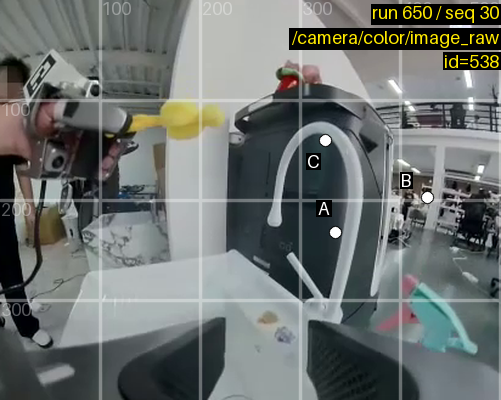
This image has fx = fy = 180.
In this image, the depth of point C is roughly 489 mm.
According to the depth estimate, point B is 3767 mm from the camera.
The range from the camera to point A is 472 mm.
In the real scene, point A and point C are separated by 262 mm, point to point.
